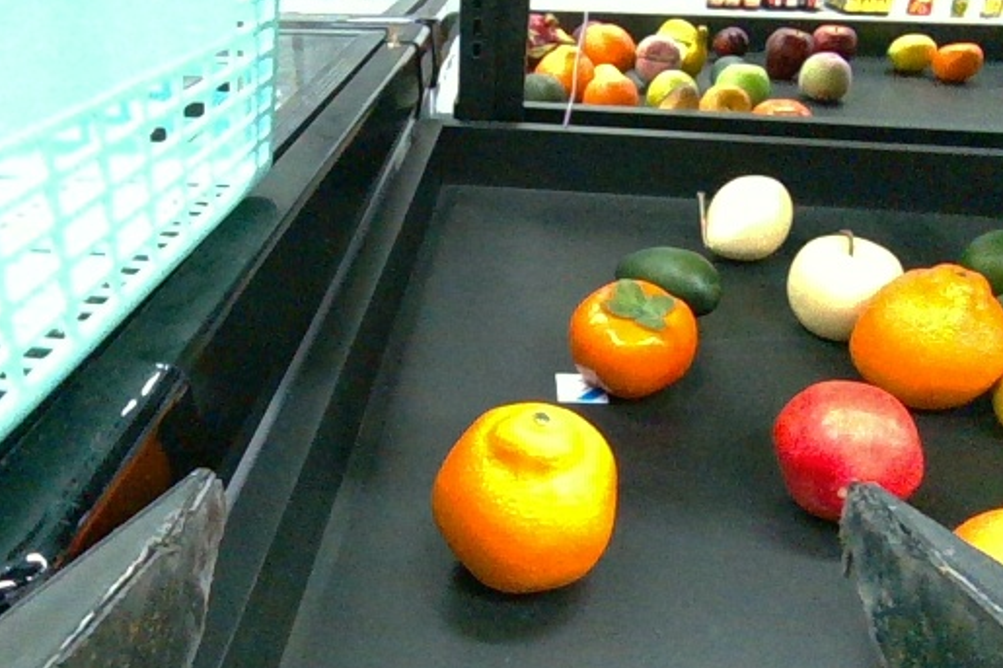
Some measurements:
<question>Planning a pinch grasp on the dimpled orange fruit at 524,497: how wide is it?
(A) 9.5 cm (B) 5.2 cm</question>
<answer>(A)</answer>
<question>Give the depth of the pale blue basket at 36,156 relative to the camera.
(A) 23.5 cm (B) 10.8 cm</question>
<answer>(A)</answer>
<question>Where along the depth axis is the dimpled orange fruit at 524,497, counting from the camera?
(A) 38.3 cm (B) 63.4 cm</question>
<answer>(A)</answer>
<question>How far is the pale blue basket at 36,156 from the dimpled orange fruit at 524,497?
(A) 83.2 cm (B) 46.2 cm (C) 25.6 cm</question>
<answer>(C)</answer>
